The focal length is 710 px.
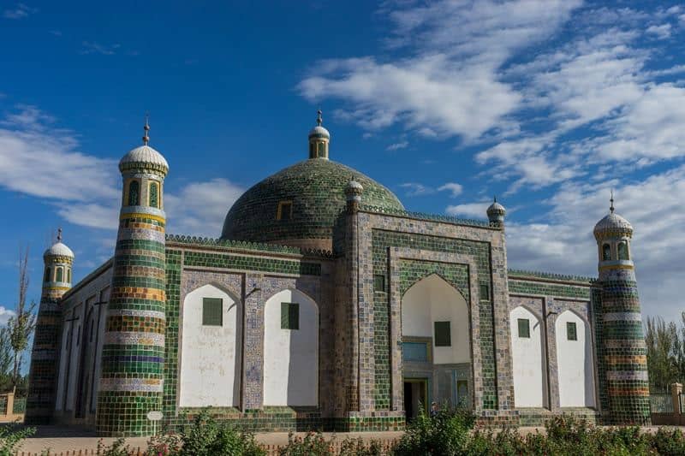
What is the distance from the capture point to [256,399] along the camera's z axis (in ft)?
68.7

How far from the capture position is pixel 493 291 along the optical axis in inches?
971

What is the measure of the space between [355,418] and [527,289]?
944 centimetres

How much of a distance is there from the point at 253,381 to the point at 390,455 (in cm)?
885

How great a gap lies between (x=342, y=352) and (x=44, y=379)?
13199 mm

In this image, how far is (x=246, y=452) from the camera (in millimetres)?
11406

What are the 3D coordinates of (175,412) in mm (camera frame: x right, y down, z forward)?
(-4650, 5138, 19594)

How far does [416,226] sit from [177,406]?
9.66 metres

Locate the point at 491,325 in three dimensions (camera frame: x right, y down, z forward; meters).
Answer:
(5.12, 3.36, 24.30)

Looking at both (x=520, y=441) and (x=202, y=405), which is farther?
(x=202, y=405)

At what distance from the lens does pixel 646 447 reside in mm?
15086

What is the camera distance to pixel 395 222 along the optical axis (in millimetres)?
23406

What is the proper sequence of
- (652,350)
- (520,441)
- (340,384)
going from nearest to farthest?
(520,441) → (340,384) → (652,350)

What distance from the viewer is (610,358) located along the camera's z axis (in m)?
27.9

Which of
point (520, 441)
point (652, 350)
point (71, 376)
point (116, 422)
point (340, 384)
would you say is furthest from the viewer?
point (652, 350)

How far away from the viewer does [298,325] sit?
72.6ft

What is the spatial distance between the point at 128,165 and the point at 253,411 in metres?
8.05

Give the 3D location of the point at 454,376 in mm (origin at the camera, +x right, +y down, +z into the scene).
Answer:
(3867, 5156, 24406)

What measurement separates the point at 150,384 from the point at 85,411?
5631mm

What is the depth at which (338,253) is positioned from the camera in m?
23.1

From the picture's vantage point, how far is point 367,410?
21.3 m

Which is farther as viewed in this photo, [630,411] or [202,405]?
[630,411]

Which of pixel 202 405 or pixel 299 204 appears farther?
pixel 299 204
